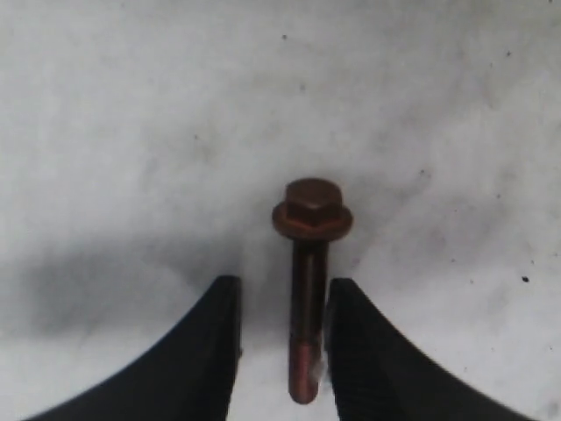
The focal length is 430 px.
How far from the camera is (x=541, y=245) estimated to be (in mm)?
147

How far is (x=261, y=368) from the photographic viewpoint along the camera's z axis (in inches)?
5.52

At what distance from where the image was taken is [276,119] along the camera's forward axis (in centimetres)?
10.9

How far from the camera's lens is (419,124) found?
11.9 cm

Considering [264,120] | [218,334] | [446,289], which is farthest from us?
[446,289]

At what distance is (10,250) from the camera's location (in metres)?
0.106

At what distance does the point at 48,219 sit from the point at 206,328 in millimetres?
50

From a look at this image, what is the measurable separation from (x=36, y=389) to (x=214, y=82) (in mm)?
101

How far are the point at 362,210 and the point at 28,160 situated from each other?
0.282 feet

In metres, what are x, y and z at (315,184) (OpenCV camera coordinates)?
(0.009, -0.002, 0.114)

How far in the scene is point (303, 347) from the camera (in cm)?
12.7

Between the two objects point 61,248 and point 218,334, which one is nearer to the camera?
point 218,334

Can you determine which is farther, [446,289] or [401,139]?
[446,289]

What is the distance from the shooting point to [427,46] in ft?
0.362

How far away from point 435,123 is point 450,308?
0.221 feet

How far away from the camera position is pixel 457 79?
0.380 ft

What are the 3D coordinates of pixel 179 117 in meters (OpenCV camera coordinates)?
(-0.024, -0.018, 0.103)

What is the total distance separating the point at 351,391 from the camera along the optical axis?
0.297ft

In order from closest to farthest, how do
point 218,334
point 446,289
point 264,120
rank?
point 218,334 → point 264,120 → point 446,289

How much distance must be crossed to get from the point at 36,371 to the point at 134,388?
0.247 feet

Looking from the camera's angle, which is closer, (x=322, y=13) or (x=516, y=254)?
(x=322, y=13)

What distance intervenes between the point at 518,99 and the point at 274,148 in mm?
71

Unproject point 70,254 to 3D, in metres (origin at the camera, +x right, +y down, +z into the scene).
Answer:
(-0.053, 0.016, 0.110)
